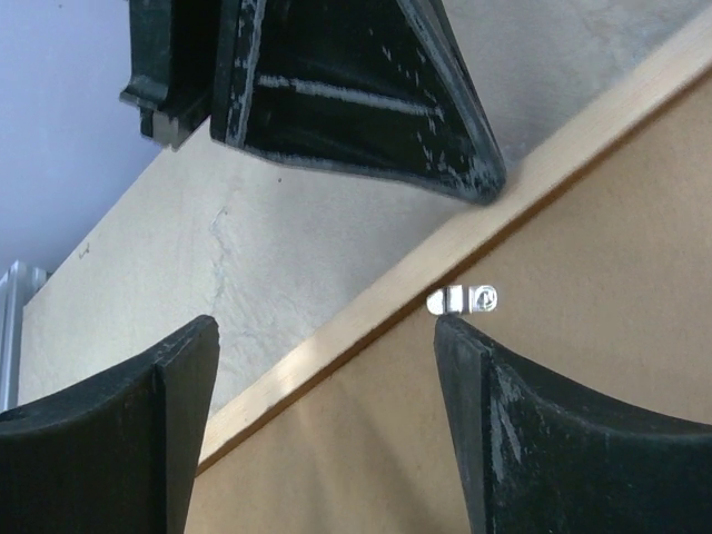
Estimate, in the real 3D scene, the distance from the point at (490, 191) to the point at (52, 46).
Options: 194.9 cm | 107.0 cm | 58.8 cm | 32.3 cm
Answer: 32.3 cm
Which is farther out, the point at (66, 240) or the point at (52, 46)?
Options: the point at (52, 46) | the point at (66, 240)
Answer: the point at (66, 240)
the point at (599, 73) or the point at (218, 101) nearer to camera
Options: the point at (218, 101) | the point at (599, 73)
Answer: the point at (218, 101)
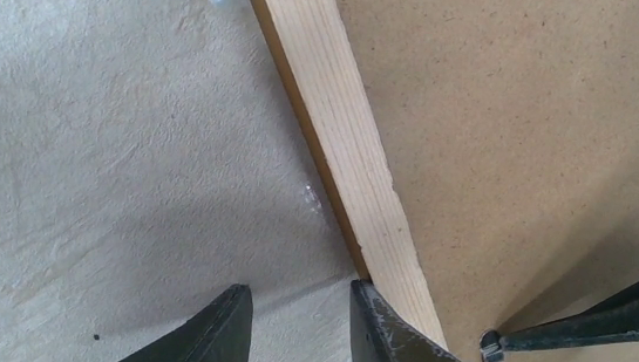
Estimate, in the real 3D scene, the distance from the point at (51, 281) to the point at (605, 217).
Options: 10.6 cm | 6.4 cm | 17.8 cm | 3.8 cm
Answer: 17.8 cm
Which is farther out, the point at (559, 172) or the point at (27, 267)?
Options: the point at (559, 172) | the point at (27, 267)
Answer: the point at (559, 172)
the point at (86, 8) or the point at (605, 217) nearer to camera
Options: the point at (605, 217) | the point at (86, 8)
Answer: the point at (86, 8)
